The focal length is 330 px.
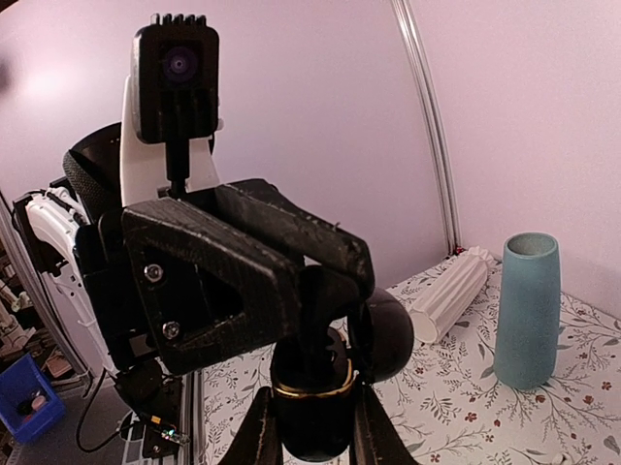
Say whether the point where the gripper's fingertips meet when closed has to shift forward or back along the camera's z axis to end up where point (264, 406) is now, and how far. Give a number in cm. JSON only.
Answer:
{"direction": "back", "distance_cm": 1.8}

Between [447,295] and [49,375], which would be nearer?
[447,295]

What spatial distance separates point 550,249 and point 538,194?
0.841ft

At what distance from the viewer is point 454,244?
83.9cm

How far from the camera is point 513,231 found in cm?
62.0

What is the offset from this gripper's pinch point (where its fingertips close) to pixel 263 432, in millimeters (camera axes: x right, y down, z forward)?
(-13, -6, -27)

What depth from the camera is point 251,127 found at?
0.646 m

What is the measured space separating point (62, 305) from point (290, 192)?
0.601 meters

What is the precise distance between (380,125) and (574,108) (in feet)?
1.405

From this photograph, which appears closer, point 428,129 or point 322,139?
point 322,139

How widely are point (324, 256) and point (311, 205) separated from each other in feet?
2.108

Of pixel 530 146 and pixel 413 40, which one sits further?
pixel 413 40

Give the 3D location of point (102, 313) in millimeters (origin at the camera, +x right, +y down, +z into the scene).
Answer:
(-86, 34, 114)

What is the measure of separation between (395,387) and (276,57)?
65.8 centimetres

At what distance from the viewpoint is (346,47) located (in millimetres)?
653

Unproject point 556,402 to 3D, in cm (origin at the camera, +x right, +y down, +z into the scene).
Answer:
(33.6, 23.6, 32.5)

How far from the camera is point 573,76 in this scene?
35.8 centimetres

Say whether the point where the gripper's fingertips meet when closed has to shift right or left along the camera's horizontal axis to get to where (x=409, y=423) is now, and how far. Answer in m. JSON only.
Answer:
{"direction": "right", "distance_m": 0.136}

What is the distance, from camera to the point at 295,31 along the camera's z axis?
0.615 metres

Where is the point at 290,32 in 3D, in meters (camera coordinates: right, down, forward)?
(-0.045, -0.420, 0.613)

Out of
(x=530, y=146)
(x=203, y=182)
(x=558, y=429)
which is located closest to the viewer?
(x=203, y=182)

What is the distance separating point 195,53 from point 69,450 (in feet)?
2.449

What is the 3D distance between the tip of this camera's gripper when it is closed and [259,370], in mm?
558

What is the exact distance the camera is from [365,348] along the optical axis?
0.076 meters

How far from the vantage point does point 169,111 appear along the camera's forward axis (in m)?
0.119

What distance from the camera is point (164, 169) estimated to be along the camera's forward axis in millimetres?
135

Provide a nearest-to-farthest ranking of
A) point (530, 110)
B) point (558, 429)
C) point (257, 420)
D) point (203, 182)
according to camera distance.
point (257, 420)
point (203, 182)
point (558, 429)
point (530, 110)
